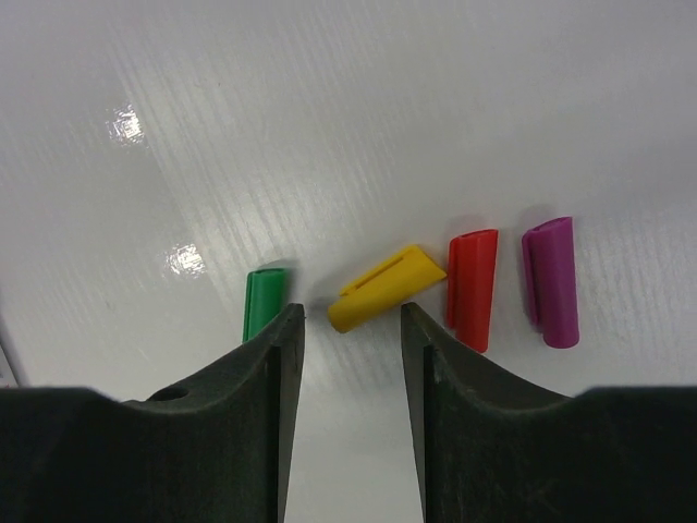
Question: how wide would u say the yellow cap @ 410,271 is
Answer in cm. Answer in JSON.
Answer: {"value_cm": 1.5}

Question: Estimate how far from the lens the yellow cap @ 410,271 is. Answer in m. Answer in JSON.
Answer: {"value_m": 0.142}

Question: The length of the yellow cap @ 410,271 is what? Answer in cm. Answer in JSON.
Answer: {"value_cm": 4.1}

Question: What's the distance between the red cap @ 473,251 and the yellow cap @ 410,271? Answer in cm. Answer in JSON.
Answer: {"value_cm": 2.2}

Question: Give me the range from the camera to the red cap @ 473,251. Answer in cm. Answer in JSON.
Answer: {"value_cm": 13.3}

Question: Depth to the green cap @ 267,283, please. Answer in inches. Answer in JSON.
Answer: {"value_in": 5.8}

